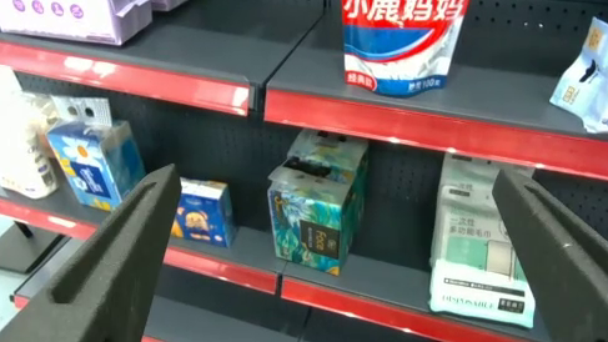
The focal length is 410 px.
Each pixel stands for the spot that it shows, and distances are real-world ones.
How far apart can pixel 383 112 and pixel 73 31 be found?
0.446 m

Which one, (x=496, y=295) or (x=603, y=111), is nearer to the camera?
(x=603, y=111)

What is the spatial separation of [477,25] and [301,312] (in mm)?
765

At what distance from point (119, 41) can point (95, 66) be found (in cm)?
4.8

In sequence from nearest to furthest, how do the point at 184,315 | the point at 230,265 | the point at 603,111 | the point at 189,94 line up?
the point at 603,111 → the point at 189,94 → the point at 230,265 → the point at 184,315

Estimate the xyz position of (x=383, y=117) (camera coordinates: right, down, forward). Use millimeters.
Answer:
(94, -62, 486)

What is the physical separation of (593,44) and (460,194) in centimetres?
35.5

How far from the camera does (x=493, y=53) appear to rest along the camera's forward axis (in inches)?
23.29

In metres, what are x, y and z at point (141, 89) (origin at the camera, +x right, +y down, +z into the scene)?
(-0.221, -0.110, 0.564)

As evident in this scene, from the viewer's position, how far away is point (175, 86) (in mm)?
550

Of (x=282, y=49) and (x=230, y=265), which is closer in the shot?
(x=282, y=49)

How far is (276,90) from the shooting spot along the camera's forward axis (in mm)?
515

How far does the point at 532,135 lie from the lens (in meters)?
0.446

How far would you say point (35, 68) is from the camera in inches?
23.79

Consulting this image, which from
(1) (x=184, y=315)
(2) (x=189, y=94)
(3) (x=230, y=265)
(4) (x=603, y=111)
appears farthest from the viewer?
(1) (x=184, y=315)

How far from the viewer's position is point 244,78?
1.725ft

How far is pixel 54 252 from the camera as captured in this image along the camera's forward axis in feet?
3.949

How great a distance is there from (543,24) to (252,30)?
449mm

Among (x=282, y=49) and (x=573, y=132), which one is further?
(x=282, y=49)

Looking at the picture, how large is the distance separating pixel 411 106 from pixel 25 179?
80.6 cm

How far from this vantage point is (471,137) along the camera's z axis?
18.28 inches

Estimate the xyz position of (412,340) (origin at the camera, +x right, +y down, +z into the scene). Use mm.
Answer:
(273, 427, 997)

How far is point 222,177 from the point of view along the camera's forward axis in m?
0.982
